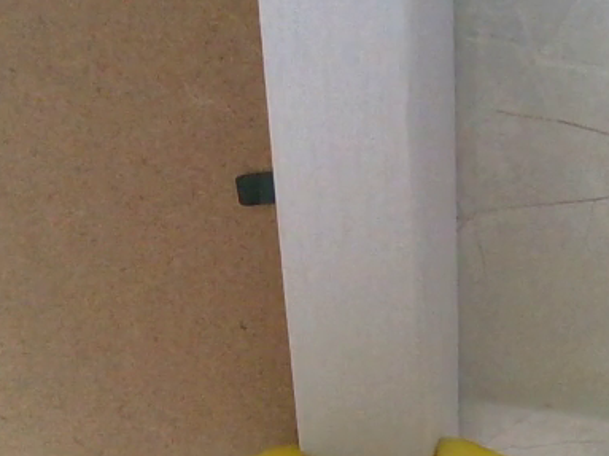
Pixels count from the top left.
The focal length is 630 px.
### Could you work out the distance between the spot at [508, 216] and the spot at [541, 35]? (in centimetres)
about 2.6 cm

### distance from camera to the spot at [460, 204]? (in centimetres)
about 9.5 cm

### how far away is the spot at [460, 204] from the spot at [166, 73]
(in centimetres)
about 5.3 cm

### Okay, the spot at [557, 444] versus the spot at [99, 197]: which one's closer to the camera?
the spot at [557, 444]

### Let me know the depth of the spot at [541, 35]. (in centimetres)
about 8.5 cm

